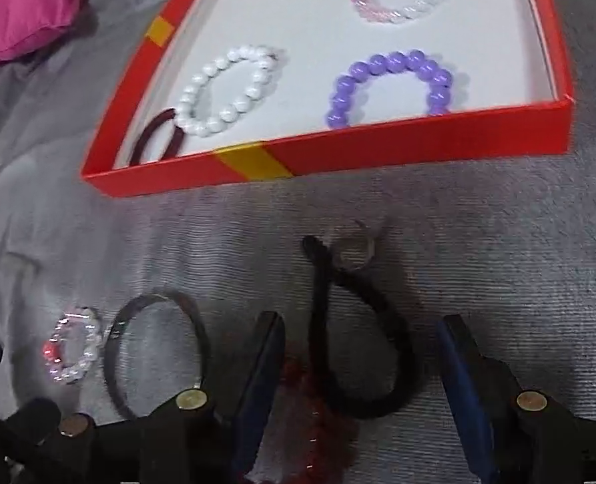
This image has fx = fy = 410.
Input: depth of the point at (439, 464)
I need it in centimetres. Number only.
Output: 10.9
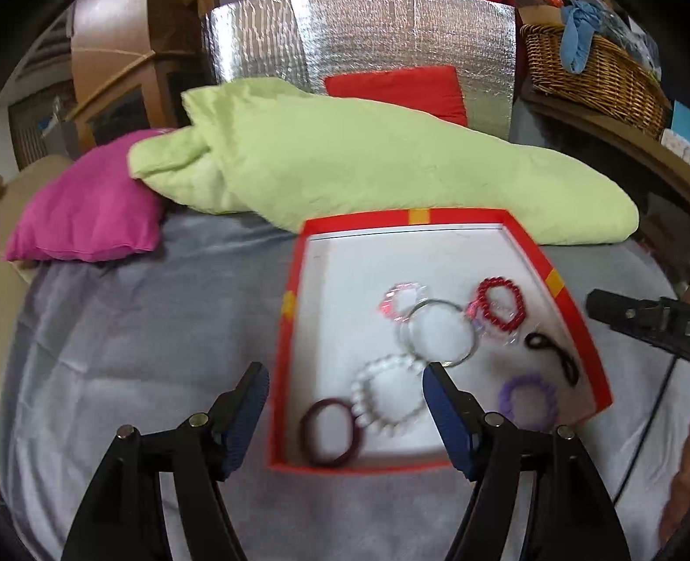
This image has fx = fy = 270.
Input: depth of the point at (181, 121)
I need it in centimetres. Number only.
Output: 60.5
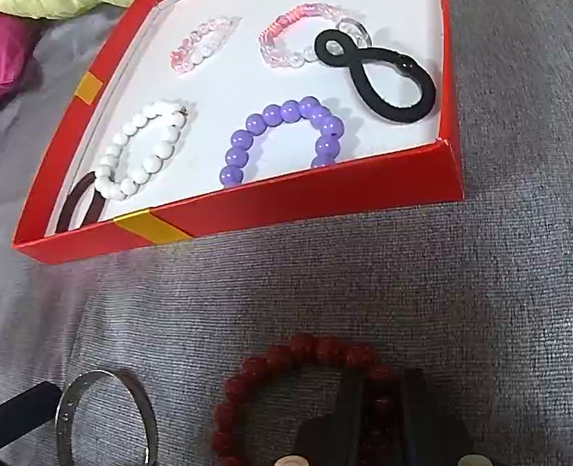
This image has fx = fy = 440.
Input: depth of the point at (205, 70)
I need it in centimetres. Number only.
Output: 25.5
